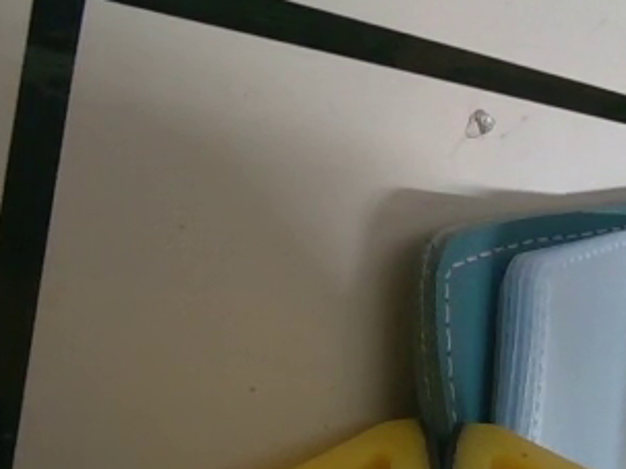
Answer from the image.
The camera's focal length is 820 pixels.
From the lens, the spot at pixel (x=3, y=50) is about 0.066 m away.
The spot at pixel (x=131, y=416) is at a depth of 0.079 m.
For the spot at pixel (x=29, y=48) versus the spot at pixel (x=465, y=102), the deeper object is the spot at pixel (x=465, y=102).
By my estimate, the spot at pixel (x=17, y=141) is 0.068 m from the camera.
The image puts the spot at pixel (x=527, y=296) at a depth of 0.093 m.
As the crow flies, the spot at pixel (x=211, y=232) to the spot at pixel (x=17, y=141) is 0.019 m.
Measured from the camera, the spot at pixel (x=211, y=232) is 0.079 m away.
